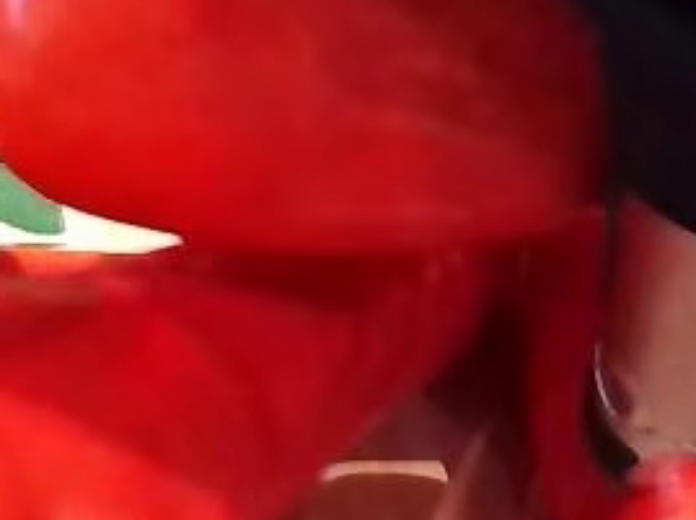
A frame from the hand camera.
### Estimate the distance that separates the glossy red-orange vegetable located at (275, 11) and point (503, 195).
I get 0.030 m.

### Estimate the distance that separates point (107, 495) and point (689, 291).
I get 0.064 m.

### Estimate the distance that separates point (311, 404) and point (379, 332).
I get 0.014 m.

### Estimate the distance that separates point (63, 371) and point (1, 241).
I get 0.080 m.

### What depth does the camera see the glossy red-orange vegetable located at (275, 11) at?
Depth: 0.073 m.

### Checking: how far is point (107, 495) from my camera right now?
The depth is 0.088 m.

### Say whether point (311, 404) is located less than 0.08 m from the camera that shot this. Reply YES or NO.
NO

